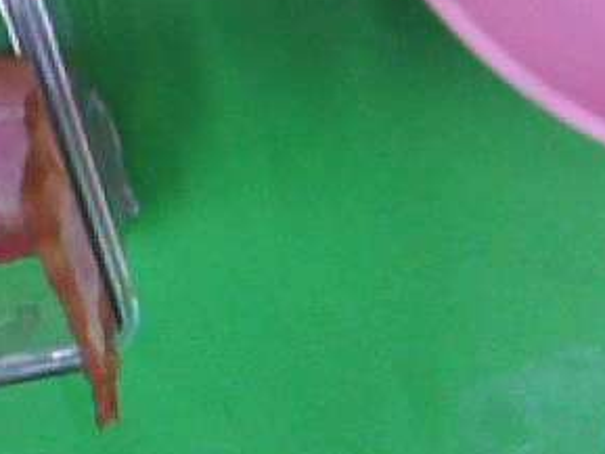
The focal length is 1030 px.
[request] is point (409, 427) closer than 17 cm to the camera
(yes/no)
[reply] no
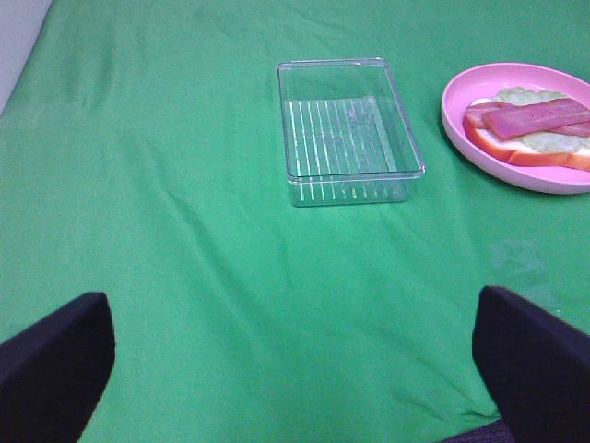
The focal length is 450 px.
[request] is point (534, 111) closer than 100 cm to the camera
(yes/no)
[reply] yes
